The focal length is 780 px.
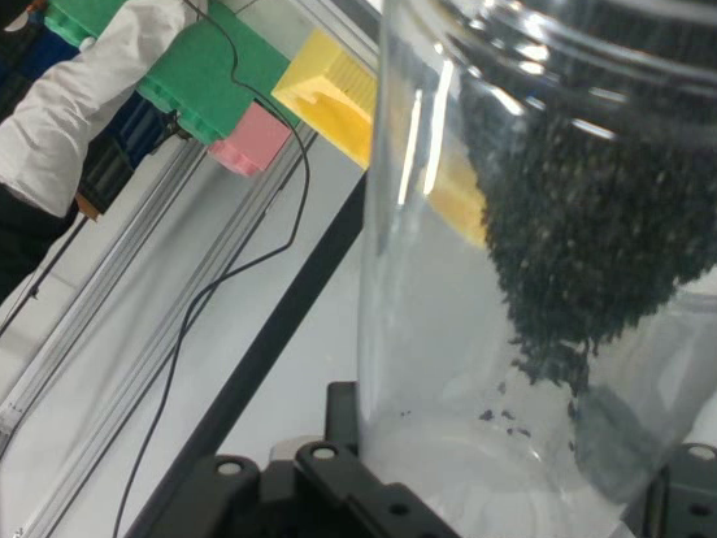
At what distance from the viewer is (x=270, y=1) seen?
2.100 m

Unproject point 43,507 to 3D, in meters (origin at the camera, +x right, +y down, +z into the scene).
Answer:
(-0.874, 0.663, 2.177)

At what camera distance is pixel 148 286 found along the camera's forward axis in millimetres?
2672

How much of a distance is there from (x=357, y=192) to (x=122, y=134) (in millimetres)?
2171

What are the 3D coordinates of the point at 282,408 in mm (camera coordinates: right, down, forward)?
(-145, 267, 1495)

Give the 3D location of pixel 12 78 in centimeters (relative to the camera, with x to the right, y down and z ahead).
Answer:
(-109.4, -60.2, 248.4)

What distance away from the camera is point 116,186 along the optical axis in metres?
2.617

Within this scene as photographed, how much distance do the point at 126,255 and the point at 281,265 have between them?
151.2 centimetres

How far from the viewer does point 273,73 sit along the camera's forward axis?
230.2cm

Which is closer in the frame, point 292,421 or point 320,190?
point 292,421

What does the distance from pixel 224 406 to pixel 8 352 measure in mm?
3393

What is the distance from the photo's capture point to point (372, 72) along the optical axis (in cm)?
69.9

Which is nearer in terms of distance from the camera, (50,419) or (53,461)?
(53,461)

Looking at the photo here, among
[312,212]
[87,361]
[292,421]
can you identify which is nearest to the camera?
[292,421]

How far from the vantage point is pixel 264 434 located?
58.87 inches

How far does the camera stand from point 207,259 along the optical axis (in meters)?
2.289

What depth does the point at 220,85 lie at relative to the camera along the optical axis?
7.202ft

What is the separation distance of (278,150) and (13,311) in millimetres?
1846

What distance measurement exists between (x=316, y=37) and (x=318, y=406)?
783mm

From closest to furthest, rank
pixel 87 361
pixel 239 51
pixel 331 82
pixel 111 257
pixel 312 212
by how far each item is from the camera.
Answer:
pixel 331 82 → pixel 312 212 → pixel 239 51 → pixel 87 361 → pixel 111 257

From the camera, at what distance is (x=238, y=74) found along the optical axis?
224.4 cm

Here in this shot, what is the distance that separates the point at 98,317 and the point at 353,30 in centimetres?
262.9

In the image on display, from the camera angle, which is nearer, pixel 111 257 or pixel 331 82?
pixel 331 82
